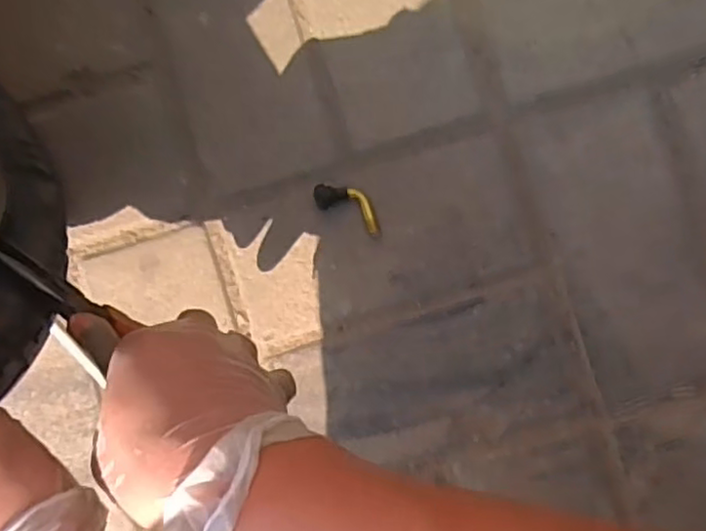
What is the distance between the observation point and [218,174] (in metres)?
0.44

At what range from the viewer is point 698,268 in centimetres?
41.9

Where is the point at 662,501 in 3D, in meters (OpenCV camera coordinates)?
(0.193, 0.147, 0.419)

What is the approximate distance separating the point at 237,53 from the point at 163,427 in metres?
0.28

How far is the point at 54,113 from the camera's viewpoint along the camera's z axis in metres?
0.44

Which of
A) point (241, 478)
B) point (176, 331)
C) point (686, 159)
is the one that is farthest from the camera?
point (686, 159)

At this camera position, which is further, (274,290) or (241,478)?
(274,290)

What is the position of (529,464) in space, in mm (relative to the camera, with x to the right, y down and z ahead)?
(113, 127, 430)

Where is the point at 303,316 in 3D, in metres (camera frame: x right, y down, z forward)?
(-0.032, 0.033, 0.437)

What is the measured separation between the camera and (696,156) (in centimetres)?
41.8

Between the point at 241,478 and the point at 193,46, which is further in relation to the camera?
the point at 193,46

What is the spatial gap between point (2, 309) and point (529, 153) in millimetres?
311

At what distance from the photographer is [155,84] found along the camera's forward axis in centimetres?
44.4

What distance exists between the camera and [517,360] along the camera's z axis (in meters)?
0.43

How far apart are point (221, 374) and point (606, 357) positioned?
263 mm

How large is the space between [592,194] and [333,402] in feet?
0.69

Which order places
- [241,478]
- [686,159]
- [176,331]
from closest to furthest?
[241,478], [176,331], [686,159]

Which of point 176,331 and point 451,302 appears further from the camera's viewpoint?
point 451,302

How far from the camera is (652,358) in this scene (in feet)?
1.39

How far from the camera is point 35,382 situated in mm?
443

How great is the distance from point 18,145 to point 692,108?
1.366 feet

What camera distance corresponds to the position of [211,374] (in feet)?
0.89

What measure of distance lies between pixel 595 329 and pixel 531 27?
19.5cm
